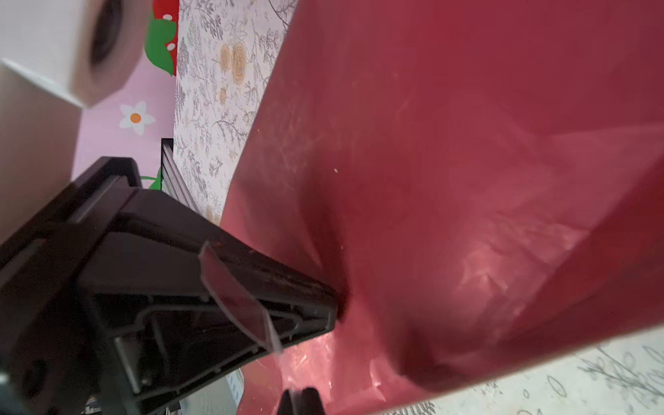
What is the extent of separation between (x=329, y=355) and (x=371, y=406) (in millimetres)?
23

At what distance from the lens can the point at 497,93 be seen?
6.7 cm

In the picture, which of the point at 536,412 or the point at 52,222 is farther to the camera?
the point at 536,412

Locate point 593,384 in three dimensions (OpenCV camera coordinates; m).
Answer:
(0.096, 0.062, 0.131)

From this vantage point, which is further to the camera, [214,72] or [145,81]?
[145,81]

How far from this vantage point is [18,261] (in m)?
0.08

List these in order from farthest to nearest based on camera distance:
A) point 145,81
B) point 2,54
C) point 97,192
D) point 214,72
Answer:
point 145,81
point 214,72
point 97,192
point 2,54

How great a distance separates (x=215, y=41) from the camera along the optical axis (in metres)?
0.40

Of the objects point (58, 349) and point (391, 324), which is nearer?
point (58, 349)

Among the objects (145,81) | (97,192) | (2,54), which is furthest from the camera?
(145,81)

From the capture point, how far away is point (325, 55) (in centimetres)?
11.0

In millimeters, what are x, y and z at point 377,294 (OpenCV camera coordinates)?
(14, 26, 108)

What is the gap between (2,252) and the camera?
0.08 metres

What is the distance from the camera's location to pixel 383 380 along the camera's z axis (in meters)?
0.11

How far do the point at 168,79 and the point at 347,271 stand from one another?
628mm

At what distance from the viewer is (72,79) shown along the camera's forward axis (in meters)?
0.07

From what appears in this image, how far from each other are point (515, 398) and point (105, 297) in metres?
0.17

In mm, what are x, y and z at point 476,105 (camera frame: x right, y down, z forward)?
(28, -19, 70)

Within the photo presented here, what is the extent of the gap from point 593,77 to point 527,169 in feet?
0.05

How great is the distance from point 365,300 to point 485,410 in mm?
102

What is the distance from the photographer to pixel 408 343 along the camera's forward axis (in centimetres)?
9.9

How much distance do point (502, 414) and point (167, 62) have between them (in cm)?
66.7

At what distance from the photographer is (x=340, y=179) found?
115mm
